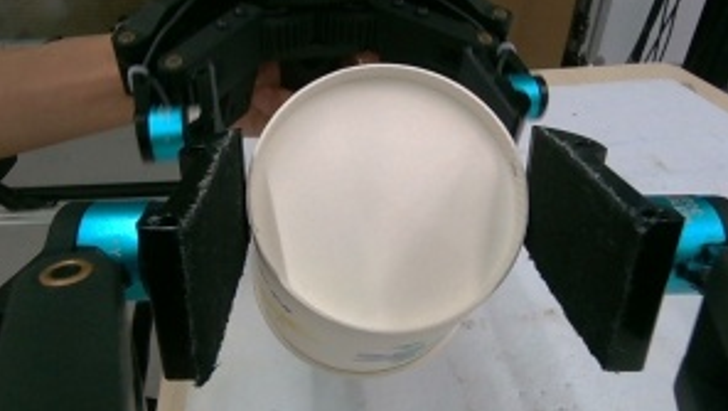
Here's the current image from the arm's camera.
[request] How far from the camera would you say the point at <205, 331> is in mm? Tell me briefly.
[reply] The camera is 81 mm from the point at <205, 331>.
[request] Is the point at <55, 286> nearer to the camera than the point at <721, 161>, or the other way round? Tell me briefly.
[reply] I'd say the point at <55, 286>.
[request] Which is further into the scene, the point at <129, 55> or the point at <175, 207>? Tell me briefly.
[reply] The point at <129, 55> is further.
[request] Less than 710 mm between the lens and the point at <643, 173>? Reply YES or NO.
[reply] YES.
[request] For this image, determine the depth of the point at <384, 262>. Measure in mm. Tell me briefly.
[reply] Approximately 103 mm.
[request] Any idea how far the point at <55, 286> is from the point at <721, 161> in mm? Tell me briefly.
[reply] Close to 534 mm.
